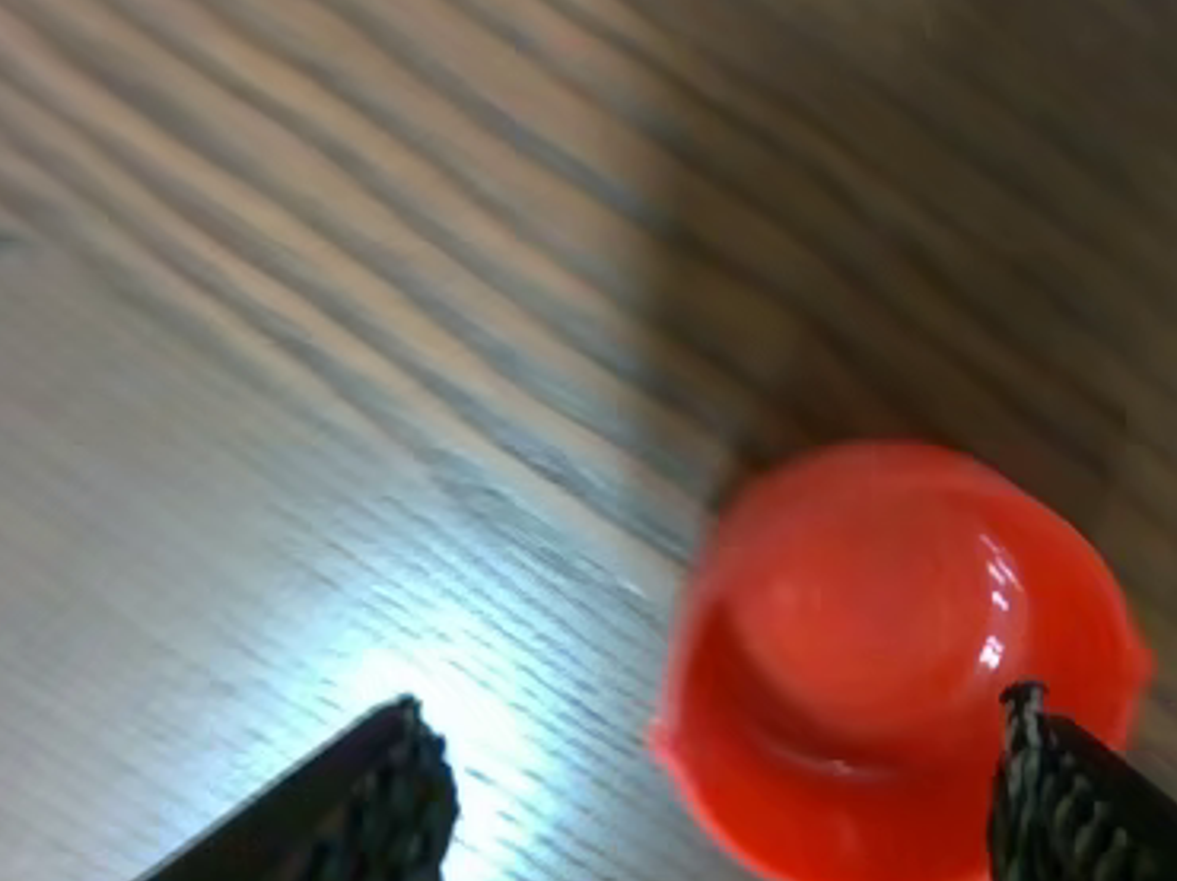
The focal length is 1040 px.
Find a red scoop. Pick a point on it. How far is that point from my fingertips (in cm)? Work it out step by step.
Where the fingertips would meet: pixel (717, 773), depth ≈ 9.5 cm
Red scoop: pixel (898, 593), depth ≈ 15.9 cm
Ahead = object depth − fingertip depth = 15.9 − 9.5 = 6.4 cm
Right of the fingertips ≈ 2.7 cm
Down from the fingertips ≈ -0.5 cm
Distance = √(ahead² + right² + down²) = √(6.4² + 2.7² + (-0.5)²) = 7.0 cm
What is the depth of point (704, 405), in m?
0.164
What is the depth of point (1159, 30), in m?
0.160
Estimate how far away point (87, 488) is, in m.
0.162
